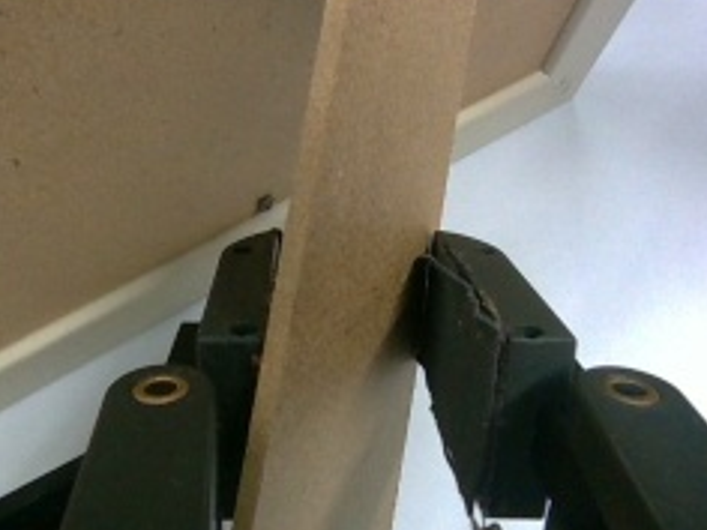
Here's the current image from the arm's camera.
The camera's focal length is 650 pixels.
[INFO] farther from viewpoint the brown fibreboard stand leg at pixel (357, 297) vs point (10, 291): point (10, 291)
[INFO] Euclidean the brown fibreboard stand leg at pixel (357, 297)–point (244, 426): 21 mm
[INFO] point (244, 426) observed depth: 76 mm
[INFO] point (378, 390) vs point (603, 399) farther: point (378, 390)
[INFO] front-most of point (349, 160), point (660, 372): point (349, 160)
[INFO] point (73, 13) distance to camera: 108 mm
